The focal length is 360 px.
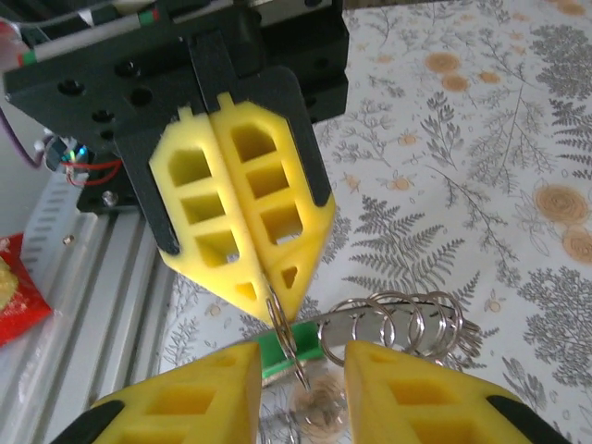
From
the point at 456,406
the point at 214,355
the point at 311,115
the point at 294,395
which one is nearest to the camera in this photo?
the point at 456,406

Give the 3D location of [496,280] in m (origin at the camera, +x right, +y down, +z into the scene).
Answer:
(0.147, 0.044, 0.266)

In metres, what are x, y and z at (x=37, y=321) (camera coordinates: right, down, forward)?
(-0.200, 0.076, 0.274)

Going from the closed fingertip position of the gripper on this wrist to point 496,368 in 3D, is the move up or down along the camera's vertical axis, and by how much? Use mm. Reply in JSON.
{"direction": "down", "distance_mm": 60}

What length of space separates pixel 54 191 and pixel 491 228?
0.409 metres

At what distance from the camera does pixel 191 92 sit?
3.98 inches

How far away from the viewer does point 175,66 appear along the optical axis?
0.103 m

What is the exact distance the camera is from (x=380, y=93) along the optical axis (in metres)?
0.398

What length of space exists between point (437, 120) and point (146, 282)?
1.033 ft

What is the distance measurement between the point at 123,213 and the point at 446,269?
0.939 ft

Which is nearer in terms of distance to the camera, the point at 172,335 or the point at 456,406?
the point at 456,406

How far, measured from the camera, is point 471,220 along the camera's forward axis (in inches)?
11.70

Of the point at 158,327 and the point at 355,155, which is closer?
the point at 158,327

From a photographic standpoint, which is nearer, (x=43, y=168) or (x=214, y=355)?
(x=214, y=355)

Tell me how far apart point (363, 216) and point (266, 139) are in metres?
0.216

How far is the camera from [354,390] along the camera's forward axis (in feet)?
0.264

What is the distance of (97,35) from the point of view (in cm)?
9.8

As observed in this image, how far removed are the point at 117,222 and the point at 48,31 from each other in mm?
256

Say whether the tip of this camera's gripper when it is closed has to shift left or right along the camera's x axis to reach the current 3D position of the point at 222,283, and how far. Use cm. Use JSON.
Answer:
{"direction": "left", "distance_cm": 2.3}

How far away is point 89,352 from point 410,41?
476mm

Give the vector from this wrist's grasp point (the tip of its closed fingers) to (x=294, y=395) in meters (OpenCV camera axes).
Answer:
(-0.004, 0.078, 0.142)

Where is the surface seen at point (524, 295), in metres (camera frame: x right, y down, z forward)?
(0.162, 0.053, 0.258)

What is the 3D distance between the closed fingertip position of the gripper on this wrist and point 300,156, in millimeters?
54

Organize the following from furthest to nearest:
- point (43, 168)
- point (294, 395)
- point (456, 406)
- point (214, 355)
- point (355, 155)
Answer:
point (43, 168) > point (355, 155) > point (294, 395) > point (214, 355) > point (456, 406)

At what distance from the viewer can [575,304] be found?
251 mm

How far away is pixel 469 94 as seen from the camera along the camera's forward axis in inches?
15.12

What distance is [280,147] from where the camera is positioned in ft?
0.329
